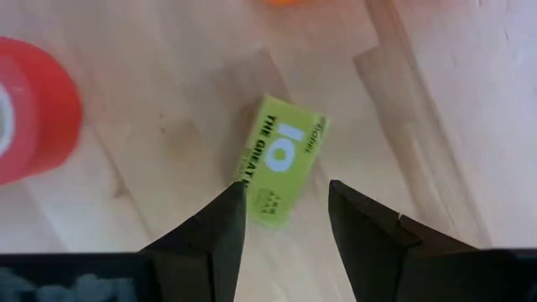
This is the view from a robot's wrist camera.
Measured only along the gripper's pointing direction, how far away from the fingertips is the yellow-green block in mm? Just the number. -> 12
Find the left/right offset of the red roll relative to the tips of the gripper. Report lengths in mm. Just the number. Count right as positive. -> -98
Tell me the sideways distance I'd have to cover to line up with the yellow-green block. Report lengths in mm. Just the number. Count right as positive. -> -4
